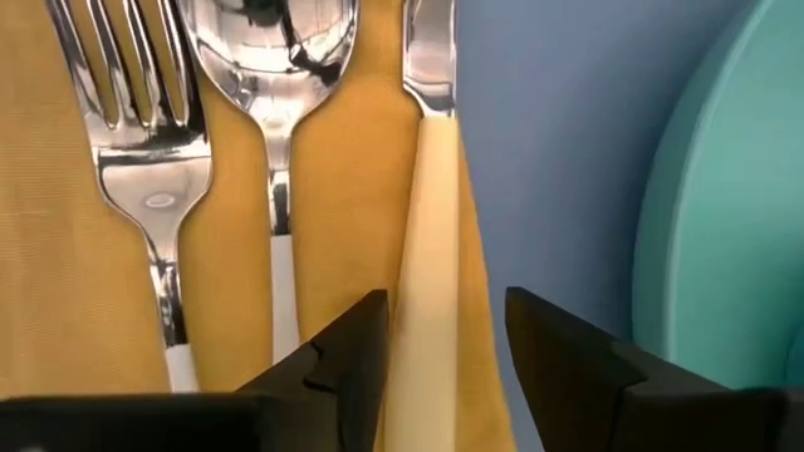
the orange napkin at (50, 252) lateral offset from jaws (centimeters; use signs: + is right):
-9.6
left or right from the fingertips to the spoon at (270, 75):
left
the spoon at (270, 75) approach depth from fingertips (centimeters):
1.3
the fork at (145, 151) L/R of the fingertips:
left
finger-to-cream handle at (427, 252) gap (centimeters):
1.4
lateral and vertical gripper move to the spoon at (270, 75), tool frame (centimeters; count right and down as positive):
-4.4, -5.7
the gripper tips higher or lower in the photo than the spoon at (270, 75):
lower
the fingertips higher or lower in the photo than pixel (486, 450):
higher
